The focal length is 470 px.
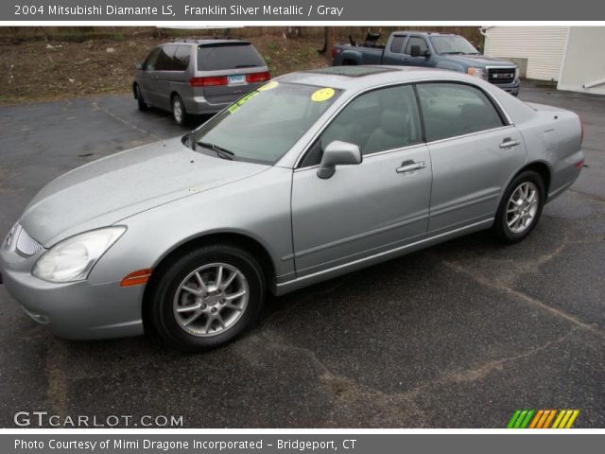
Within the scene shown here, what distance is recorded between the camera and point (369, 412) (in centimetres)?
240

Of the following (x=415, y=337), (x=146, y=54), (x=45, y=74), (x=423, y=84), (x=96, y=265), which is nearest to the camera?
(x=96, y=265)

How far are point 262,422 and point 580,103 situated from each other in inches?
553

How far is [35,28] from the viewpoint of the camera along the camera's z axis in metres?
20.8

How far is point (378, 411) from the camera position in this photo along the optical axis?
94.6 inches

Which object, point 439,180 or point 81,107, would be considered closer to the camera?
point 439,180

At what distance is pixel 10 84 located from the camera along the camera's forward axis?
634 inches

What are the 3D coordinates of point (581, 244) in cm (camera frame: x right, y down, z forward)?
(249, 16, 423)

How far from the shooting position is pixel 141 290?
2.54 m

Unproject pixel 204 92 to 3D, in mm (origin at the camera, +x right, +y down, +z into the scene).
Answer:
(-1848, -2544, 8961)

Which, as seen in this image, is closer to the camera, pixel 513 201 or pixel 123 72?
pixel 513 201

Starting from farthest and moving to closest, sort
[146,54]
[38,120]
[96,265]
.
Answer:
[146,54], [38,120], [96,265]

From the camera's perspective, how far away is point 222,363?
2787 mm

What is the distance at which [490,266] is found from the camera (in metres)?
3.89

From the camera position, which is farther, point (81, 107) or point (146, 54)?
point (146, 54)

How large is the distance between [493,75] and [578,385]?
9.99 meters

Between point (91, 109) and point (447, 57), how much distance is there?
9303 millimetres

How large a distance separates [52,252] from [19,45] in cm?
2140

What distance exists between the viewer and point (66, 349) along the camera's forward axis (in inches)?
115

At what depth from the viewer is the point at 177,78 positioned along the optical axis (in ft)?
31.3

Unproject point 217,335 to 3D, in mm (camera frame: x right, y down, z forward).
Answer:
(-515, 659, 2889)

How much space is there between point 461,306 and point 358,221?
0.96 m

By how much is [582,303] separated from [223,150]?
2728 millimetres
